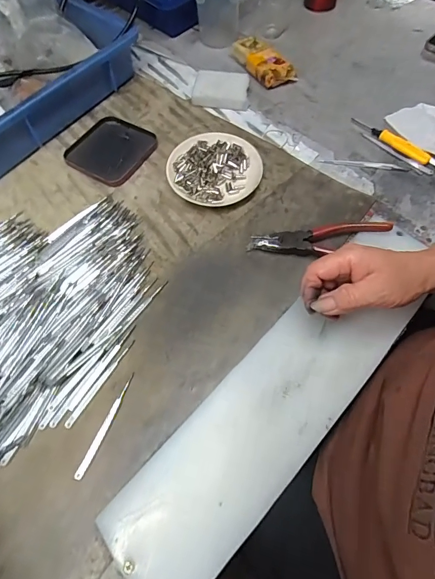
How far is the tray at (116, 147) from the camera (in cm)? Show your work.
Endpoints: (137, 126), (87, 176)
Actual size ≈ 10.0 cm
Apparent size = √((137 − 87)² + (176 − 126)²) = 71 px
Focal length ≈ 390 px
Depth = focal length × actual size / apparent size = 390 × 10.0 / 71 = 54.9 cm
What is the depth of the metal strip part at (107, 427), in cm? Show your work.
Endpoints: (133, 375), (76, 480)
Actual size ≈ 10.9 cm
Apparent size = √((133 − 76)² + (480 − 375)²) = 119 px
Depth = focal length × actual size / apparent size = 390 × 10.9 / 119 = 35.7 cm
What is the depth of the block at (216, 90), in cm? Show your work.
Endpoints: (192, 88), (247, 92)
Actual size ≈ 8.4 cm
Apparent size = √((247 − 192)² + (92 − 88)²) = 55 px
Depth = focal length × actual size / apparent size = 390 × 8.4 / 55 = 59.6 cm
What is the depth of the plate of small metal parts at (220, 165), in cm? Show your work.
Endpoints: (165, 169), (263, 169)
Actual size ≈ 12.6 cm
Apparent size = 263 − 165 = 98 px
Depth = focal length × actual size / apparent size = 390 × 12.6 / 98 = 50.1 cm
